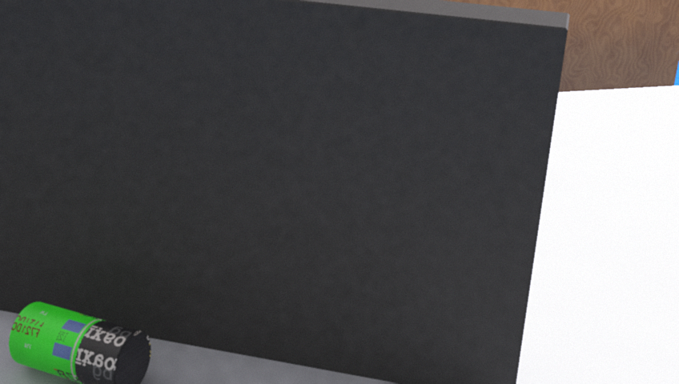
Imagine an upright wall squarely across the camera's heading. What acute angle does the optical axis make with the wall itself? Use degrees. Approx. 70 degrees.
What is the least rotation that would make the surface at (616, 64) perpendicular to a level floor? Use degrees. Approx. 0 degrees.
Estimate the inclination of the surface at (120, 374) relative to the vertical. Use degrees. Approx. 0 degrees.
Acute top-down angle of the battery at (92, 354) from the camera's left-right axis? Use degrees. Approx. 23 degrees.
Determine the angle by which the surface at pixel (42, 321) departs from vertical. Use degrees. Approx. 61 degrees.
